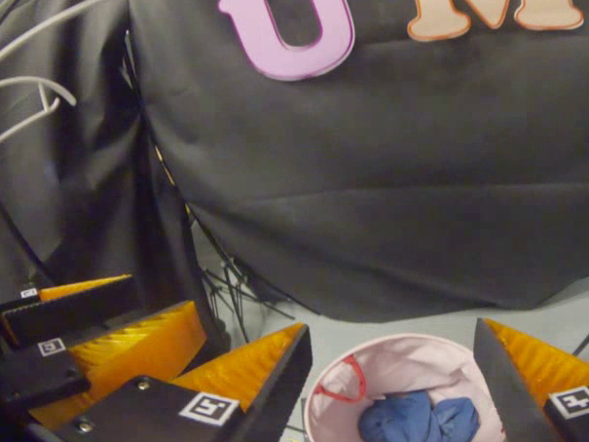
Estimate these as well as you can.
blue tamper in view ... 0
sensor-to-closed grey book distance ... closed grey book not visible
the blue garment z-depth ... 47 cm
